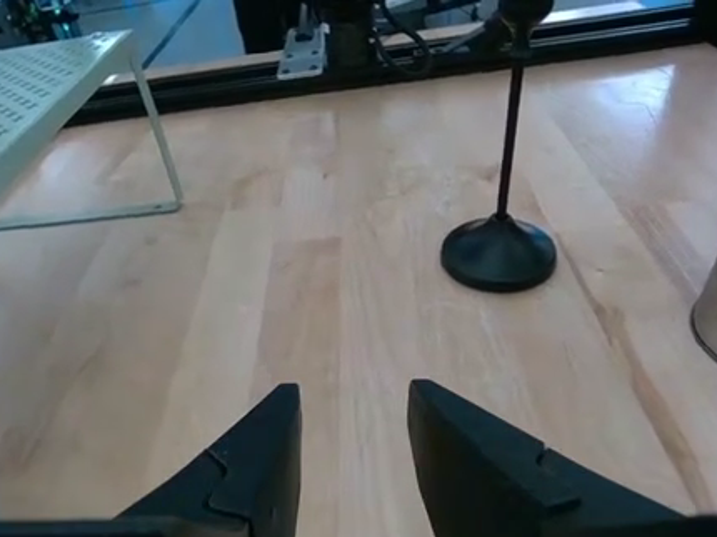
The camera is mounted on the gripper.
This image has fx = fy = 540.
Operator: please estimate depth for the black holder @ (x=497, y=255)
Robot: ~32.4 cm
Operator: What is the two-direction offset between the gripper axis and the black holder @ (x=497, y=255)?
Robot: right 10.8 cm, then down 2.7 cm
